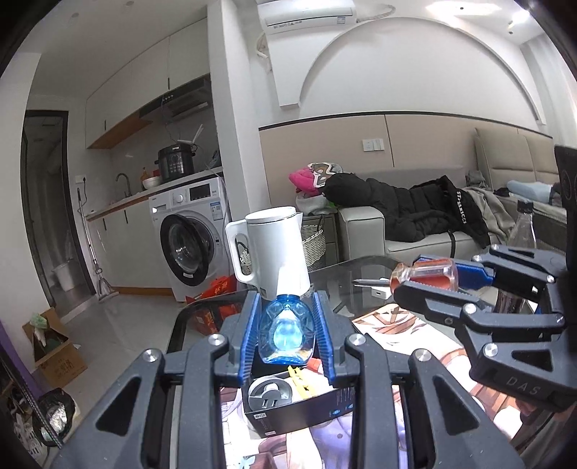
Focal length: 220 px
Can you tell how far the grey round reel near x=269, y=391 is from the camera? roughly 220mm
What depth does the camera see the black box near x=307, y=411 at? roughly 195mm
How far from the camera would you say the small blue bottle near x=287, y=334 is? roughly 103mm
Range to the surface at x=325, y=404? roughly 198mm
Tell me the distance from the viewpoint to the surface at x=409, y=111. roughly 1401mm
